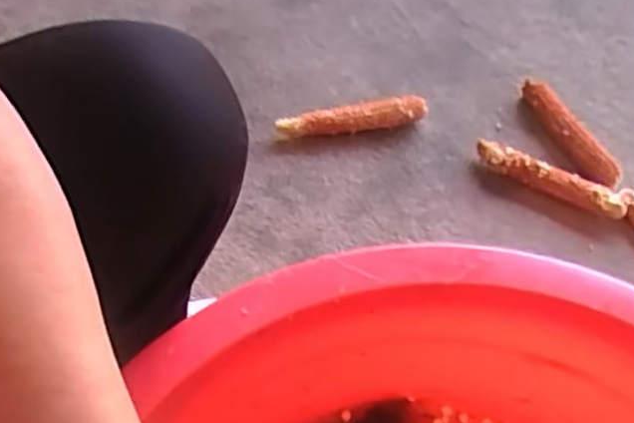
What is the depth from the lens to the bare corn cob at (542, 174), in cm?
83.8
